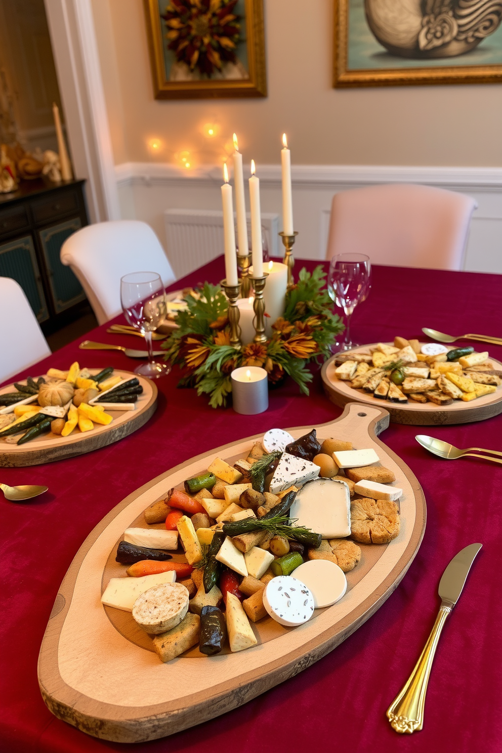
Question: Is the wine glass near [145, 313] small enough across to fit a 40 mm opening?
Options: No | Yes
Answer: No

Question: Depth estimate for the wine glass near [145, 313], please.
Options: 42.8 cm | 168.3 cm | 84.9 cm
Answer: 168.3 cm

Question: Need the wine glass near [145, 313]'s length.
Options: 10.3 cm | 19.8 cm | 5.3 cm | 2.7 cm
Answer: 19.8 cm

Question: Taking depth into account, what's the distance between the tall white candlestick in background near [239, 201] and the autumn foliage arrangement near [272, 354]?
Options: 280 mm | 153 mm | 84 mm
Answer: 280 mm

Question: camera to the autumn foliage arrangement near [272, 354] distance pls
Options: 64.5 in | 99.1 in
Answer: 64.5 in

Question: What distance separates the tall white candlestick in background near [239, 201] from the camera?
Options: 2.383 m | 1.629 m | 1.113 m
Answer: 1.629 m

